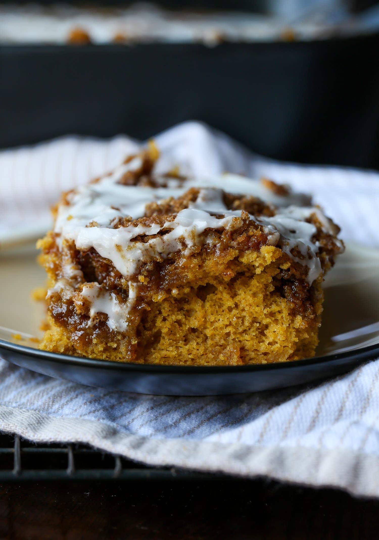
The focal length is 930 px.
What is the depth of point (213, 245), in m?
0.253
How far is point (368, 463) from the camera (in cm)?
22.3
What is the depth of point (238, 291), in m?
0.262
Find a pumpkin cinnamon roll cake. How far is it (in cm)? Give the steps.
Pixel: (184, 268)
Opposite edges: (42, 264), (327, 270)
Apparent size = √((327 − 42)² + (270 − 264)²) = 285 px
Real size ≈ 8.0 cm
Depth = focal length × real size / apparent size = 930 × 8.0 / 285 = 26.1 cm
